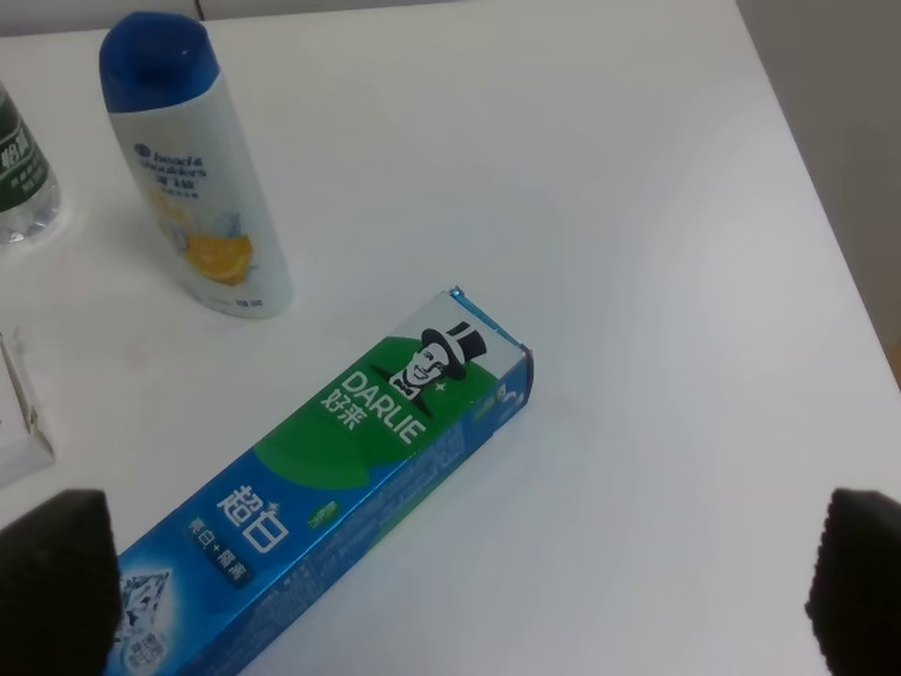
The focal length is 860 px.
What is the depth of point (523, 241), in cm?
50.3
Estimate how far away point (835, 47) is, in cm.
71.2
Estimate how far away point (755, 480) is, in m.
0.41
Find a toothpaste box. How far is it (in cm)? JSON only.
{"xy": [338, 479], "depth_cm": 36.8}
